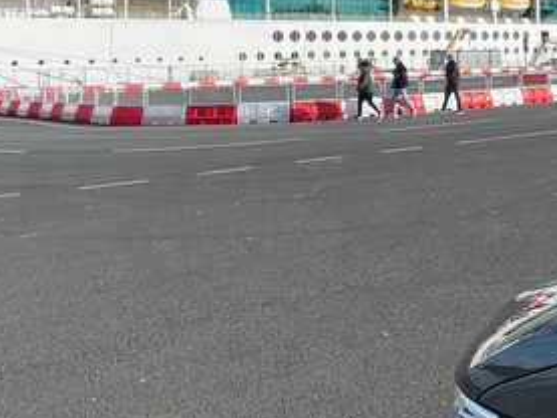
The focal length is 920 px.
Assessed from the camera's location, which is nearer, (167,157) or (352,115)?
(167,157)

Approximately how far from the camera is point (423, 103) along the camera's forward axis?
25455 millimetres

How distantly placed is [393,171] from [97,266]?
4.98 metres

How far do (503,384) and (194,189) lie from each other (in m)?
9.01

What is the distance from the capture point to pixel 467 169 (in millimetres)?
10653

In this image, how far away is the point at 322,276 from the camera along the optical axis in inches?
231

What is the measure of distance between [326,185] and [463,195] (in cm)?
180

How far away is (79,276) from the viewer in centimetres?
639

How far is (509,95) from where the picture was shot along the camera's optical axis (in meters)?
27.0

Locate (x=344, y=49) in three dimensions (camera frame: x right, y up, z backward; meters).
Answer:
(3.91, 9.34, -54.01)

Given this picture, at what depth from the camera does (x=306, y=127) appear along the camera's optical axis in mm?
21090

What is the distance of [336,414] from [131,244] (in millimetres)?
4076

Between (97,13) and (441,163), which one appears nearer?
(441,163)

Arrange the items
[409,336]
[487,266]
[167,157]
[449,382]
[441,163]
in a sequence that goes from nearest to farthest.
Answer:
[449,382]
[409,336]
[487,266]
[441,163]
[167,157]

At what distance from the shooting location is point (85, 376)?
4.30m

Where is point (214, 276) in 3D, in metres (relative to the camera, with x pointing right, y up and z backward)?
(-0.39, -0.43, -6.09)

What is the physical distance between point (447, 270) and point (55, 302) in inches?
91.7

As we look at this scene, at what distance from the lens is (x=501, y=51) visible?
5842cm

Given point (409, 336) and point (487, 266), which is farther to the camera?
point (487, 266)

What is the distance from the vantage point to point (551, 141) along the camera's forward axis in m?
13.6

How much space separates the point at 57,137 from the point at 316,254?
609 inches

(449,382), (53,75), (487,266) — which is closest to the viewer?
(449,382)

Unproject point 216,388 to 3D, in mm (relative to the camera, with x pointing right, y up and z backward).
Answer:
(-246, -752, -3984)
